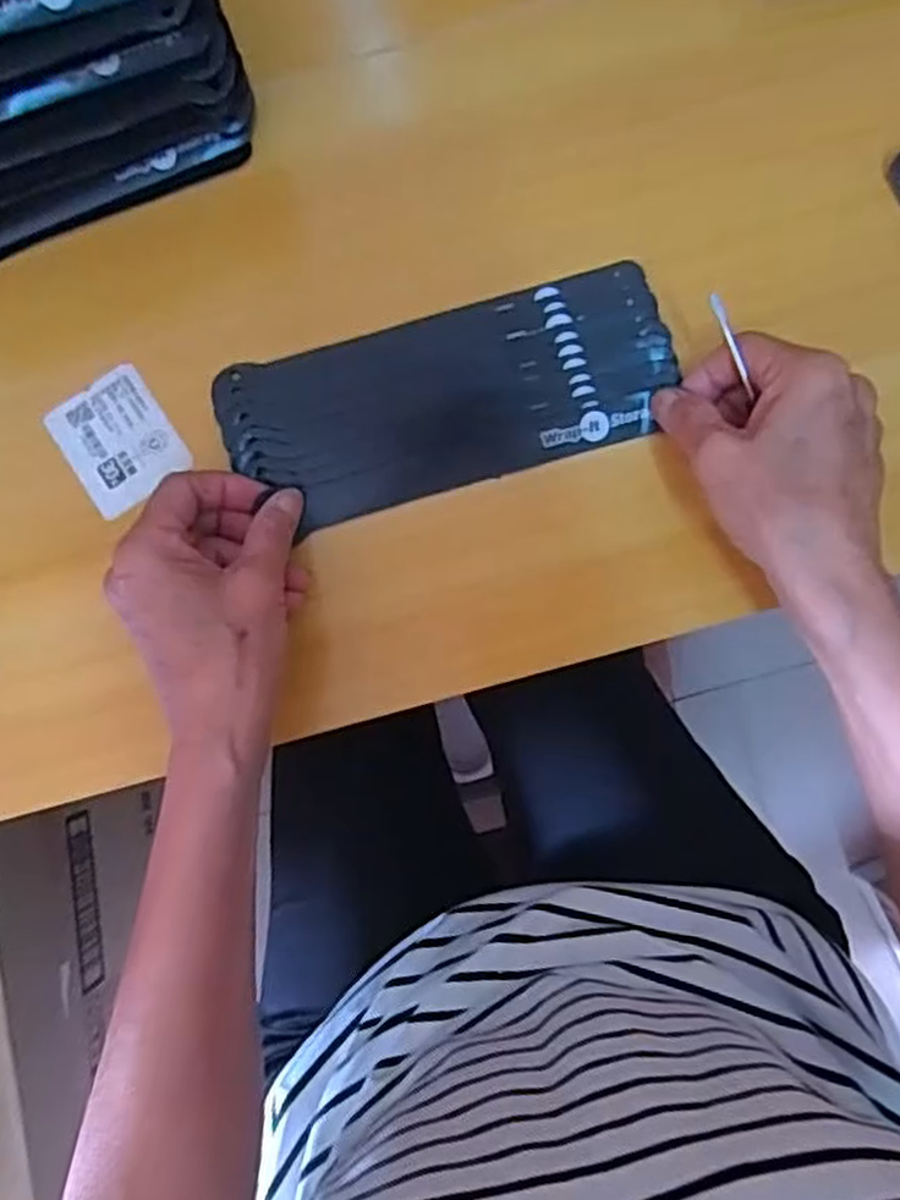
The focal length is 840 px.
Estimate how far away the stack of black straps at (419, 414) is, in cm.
38.1
